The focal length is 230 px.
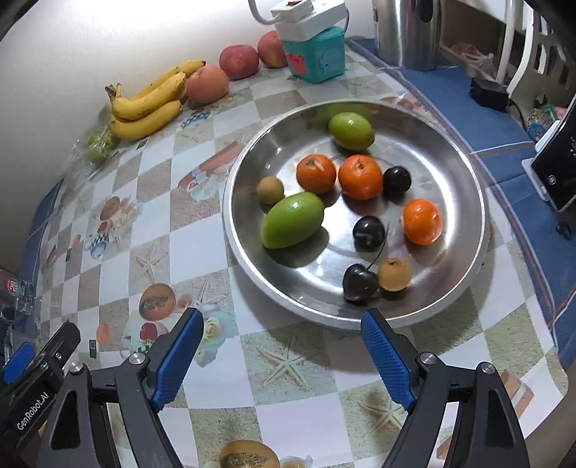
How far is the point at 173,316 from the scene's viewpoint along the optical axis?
0.631 feet

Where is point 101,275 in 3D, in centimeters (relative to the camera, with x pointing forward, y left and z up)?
(23.7, 25.2, -5.1)

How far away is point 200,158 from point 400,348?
0.289m

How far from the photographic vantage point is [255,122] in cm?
28.2

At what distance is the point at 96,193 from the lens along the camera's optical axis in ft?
1.037

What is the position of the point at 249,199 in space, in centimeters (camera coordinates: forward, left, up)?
(21.0, 3.5, 3.2)

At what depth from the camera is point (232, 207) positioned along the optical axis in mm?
192

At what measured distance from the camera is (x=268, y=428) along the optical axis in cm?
13.5

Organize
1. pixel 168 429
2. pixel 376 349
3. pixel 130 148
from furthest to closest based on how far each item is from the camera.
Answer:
pixel 130 148 → pixel 168 429 → pixel 376 349

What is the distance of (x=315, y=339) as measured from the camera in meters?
0.163

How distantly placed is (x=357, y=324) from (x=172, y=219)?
219mm

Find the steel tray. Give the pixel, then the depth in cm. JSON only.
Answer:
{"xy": [468, 170], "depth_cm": 16.3}

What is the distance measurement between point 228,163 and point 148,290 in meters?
0.170

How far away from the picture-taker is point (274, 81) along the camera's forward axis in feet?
1.078

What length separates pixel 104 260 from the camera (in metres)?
0.246

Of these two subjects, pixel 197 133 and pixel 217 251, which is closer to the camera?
pixel 217 251

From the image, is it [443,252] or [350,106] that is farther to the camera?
[350,106]

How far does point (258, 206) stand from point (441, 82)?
37.9 centimetres
